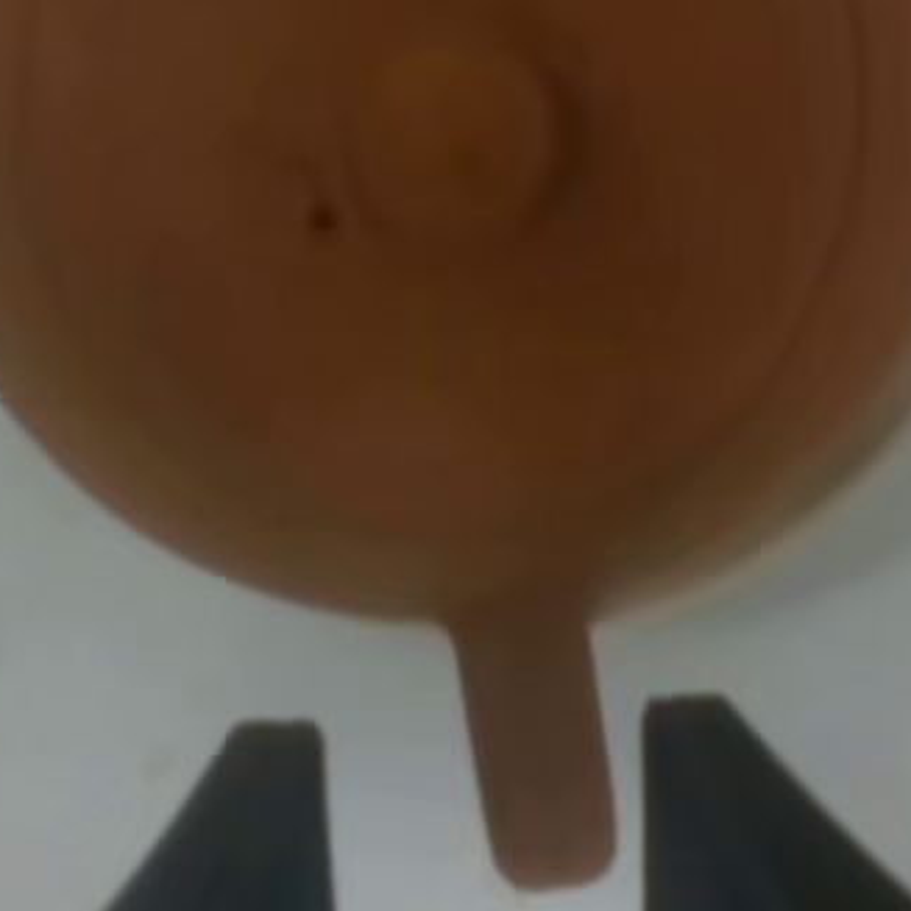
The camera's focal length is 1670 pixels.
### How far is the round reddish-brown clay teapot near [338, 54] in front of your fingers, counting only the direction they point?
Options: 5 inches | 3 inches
3 inches

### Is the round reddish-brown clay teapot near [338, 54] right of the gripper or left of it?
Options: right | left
left

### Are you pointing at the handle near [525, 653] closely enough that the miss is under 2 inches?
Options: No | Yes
Yes

